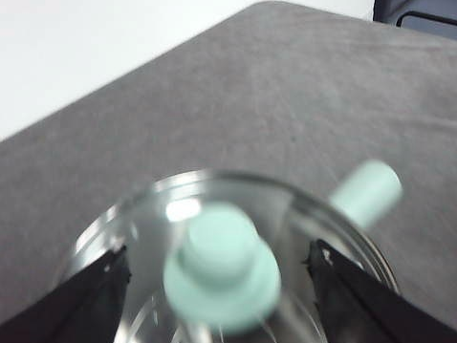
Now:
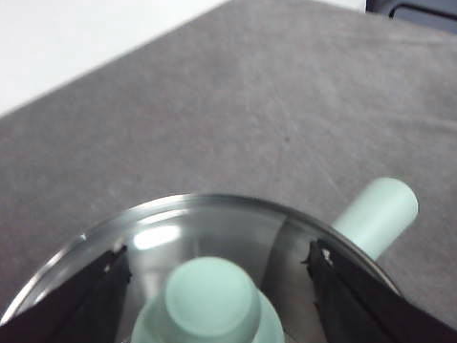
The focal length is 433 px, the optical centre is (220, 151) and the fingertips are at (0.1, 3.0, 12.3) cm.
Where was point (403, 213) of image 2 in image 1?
[388, 190]
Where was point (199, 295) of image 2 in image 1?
[214, 234]
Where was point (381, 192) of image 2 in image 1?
[368, 172]
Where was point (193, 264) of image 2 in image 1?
[209, 212]
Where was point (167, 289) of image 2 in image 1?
[191, 230]
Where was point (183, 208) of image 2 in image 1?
[200, 186]
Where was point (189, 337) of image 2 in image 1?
[207, 263]
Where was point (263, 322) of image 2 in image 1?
[262, 260]
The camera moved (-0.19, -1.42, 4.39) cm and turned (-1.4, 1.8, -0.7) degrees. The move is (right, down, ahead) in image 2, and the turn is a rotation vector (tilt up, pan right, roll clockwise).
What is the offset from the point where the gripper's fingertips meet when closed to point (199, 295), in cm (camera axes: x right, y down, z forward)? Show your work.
In image 1: (214, 234)
Lens distortion: small
Without the rotation = (214, 234) rotated by (1.4, -1.8, 0.7) degrees = (199, 223)
Shift in y = 223 - 295 = -72 px
Pixels from centre = 223 - 151 = 72 px
Depth = (focal length * move down - pixels from centre * move ahead) / shift = (433 * (-1.42) - 72 * 4.39) / (-72) = (-614.86 - 316.08) / (-72) = -930.94 / (-72) = 12.9 cm
Right of the camera = (x - centre x) * depth / focal length = (199 - 220) * 12.9 / 433 = -0.6 cm
Down from the camera = (y - centre y) * depth / focal length = (295 - 151) * 12.9 / 433 = 4.3 cm
Offset = (right, down, depth) - fingertips = (-0.6, 4.3, 12.9) - (0.1, 3.0, 12.3) = (-0.7, 1.3, 0.6) cm
Between the fingers? maybe
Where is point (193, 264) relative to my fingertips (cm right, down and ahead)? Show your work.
In image 1: (209, 212)
Lens distortion: small
Without the rotation = (209, 212) rotated by (1.4, -1.8, 0.7) degrees = (195, 201)
Shift in y = 201 - 264 = -63 px
Pixels from centre = 201 - 151 = 50 px
Depth = (focal length * move down - pixels from centre * move ahead) / shift = (433 * (-1.42) - 50 * 4.39) / (-63) = (-614.86 - 219.5) / (-63) = -834.36 / (-63) = 13.2 cm
Right of the camera = (x - centre x) * depth / focal length = (193 - 220) * 13.2 / 433 = -0.8 cm
Down from the camera = (y - centre y) * depth / focal length = (264 - 151) * 13.2 / 433 = 3.4 cm
Offset = (right, down, depth) - fingertips = (-0.8, 3.4, 13.2) - (0.1, 3.0, 12.3) = (-0.9, 0.4, 0.9) cm
Between the fingers? maybe
